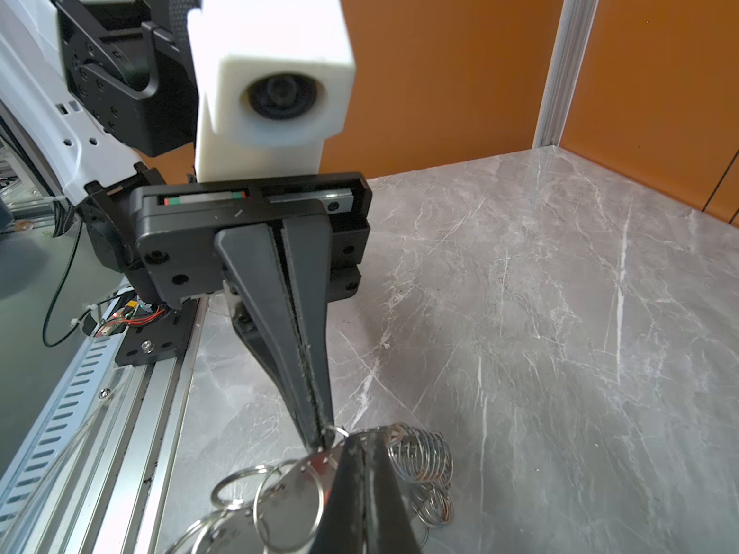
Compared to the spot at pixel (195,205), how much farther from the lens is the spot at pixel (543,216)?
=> With the spot at pixel (195,205) set to zero depth, the spot at pixel (543,216) sits at 372mm.
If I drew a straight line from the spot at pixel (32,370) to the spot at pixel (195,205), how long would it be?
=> In the real scene, the spot at pixel (32,370) and the spot at pixel (195,205) are separated by 385mm, point to point.
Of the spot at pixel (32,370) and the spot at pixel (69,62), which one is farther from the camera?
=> Measured from the camera, the farther of the spot at pixel (69,62) and the spot at pixel (32,370) is the spot at pixel (32,370).
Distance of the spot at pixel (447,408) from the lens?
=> The distance between the lens and the spot at pixel (447,408) is 279mm.
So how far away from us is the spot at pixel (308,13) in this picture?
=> From the viewpoint of this photo, the spot at pixel (308,13) is 74mm away.
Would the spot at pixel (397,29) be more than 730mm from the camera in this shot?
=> No.
